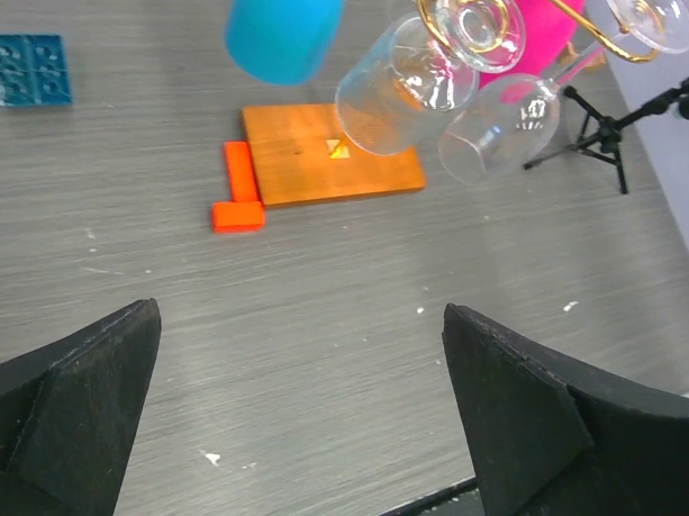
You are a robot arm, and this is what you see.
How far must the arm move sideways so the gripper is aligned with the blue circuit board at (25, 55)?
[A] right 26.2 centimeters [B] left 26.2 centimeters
B
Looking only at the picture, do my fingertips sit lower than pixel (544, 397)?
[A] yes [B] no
B
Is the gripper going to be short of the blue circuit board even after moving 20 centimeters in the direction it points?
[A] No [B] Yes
B
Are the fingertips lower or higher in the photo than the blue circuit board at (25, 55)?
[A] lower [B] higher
A
